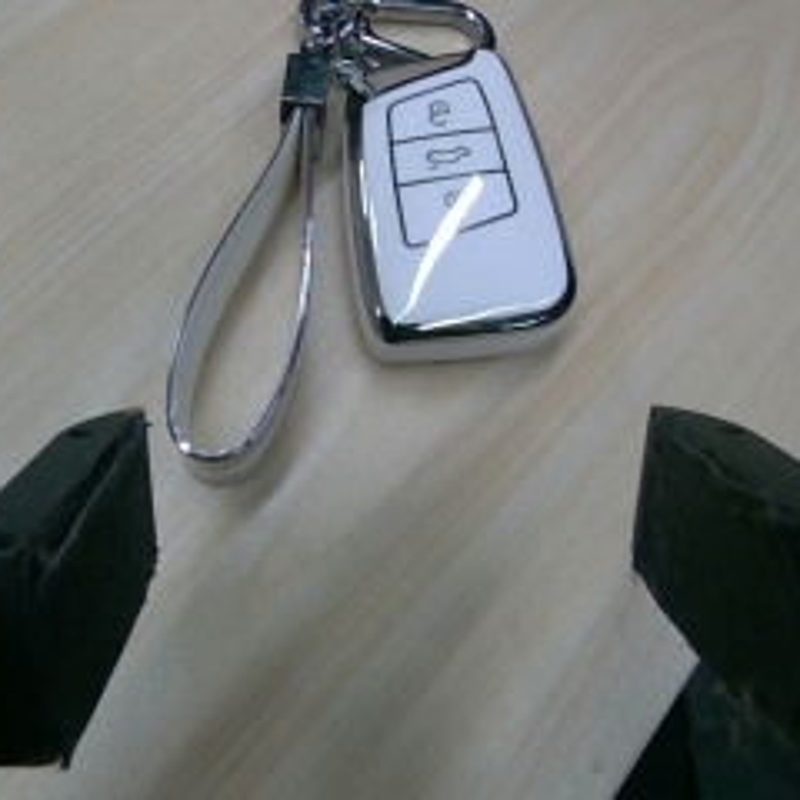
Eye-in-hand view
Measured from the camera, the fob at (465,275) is 13 centimetres away.
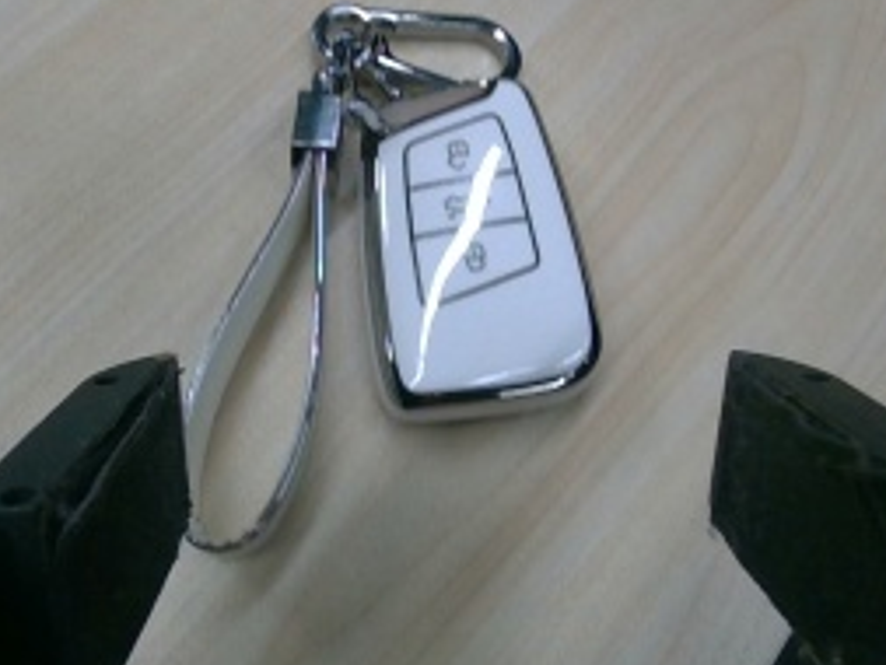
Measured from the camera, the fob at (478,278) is 14 centimetres away.
